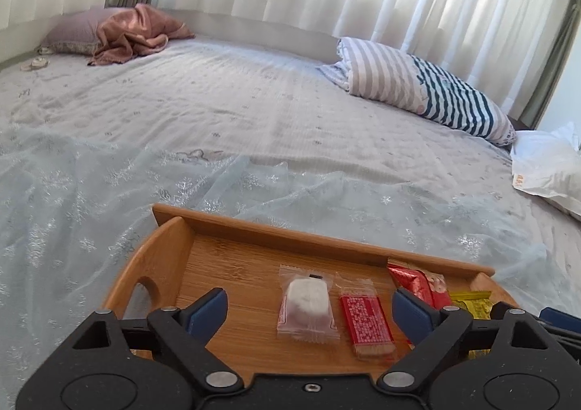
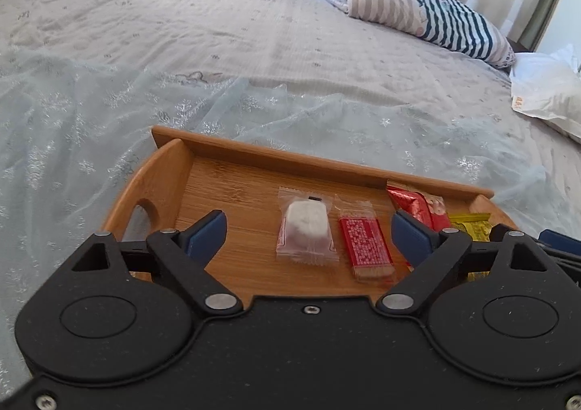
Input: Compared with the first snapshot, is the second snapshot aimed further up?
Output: no
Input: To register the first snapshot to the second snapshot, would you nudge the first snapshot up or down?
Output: up
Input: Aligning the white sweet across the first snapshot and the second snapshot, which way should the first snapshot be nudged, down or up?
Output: up
